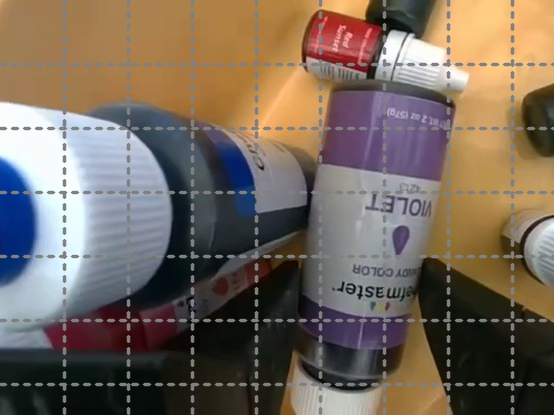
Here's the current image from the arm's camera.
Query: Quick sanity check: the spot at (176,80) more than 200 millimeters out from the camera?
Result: no
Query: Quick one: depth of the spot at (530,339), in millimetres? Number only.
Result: 57
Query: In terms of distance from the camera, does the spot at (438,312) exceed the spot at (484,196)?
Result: no
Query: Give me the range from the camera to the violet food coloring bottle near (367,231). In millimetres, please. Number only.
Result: 87
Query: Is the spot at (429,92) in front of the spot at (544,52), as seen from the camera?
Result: yes
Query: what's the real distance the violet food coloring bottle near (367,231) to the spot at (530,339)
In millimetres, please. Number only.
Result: 39
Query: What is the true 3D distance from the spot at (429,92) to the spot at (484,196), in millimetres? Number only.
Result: 49
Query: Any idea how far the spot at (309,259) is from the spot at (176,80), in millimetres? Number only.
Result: 62
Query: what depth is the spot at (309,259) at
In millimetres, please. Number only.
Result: 97
